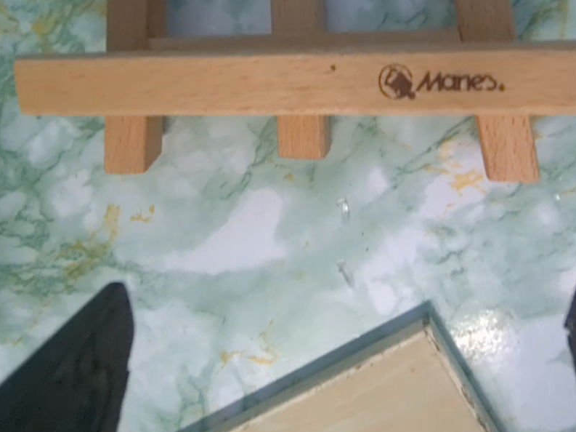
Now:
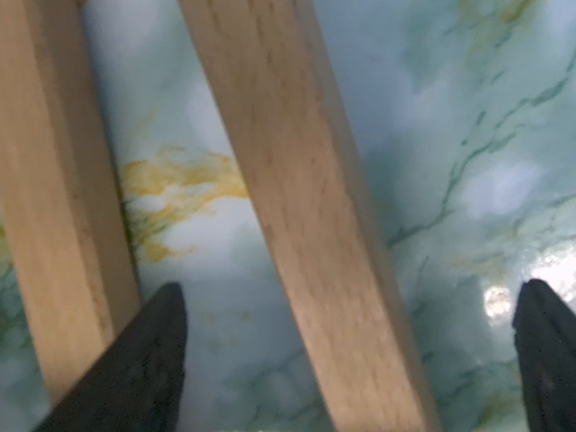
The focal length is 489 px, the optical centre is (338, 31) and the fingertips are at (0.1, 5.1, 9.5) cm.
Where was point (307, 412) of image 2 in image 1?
[417, 17]
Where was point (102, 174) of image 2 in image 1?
out of view
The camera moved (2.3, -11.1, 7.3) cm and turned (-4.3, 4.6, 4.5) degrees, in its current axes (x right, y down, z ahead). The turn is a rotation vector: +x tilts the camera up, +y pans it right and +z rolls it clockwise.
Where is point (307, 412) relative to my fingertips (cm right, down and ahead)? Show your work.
In image 1: (417, 17)
Lens distortion: small
Without the rotation = (417, 17) rotated by (4.3, -4.6, -4.5) degrees = (375, -24)
Shift in y = -24 - 412 = -436 px
Pixels from centre = -24 - 31 = -55 px
Depth = (focal length · move down - pixels from centre · move ahead) / shift = (489 · (-11.1) - (-55) · 7.3) / (-436) = (-5427.9 - (-401.5)) / (-436) = -5026.4 / (-436) = 11.5 cm
Right of the camera ≈ -0.8 cm
Down from the camera ≈ 8.4 cm
From the fingertips = (right, down, depth) - fingertips = (-0.8, 8.4, 11.5) - (0.1, 5.1, 9.5) = (-0.9, 3.3, 2.0) cm
Would closing now pinch that exact spot? no
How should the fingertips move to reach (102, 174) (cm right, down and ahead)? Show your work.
In image 1: out of view, so can't triangulate
Depth ≈ 10.6 cm
Right of the camera ≈ -5.2 cm
Down from the camera ≈ 2.9 cm
From the fingertips = (right, down, depth) - fingertips = (-5.2, 2.9, 10.6) - (0.1, 5.1, 9.5) = (-5.3, -2.2, 1.1) cm
Would closing now pinch that exact spot? no
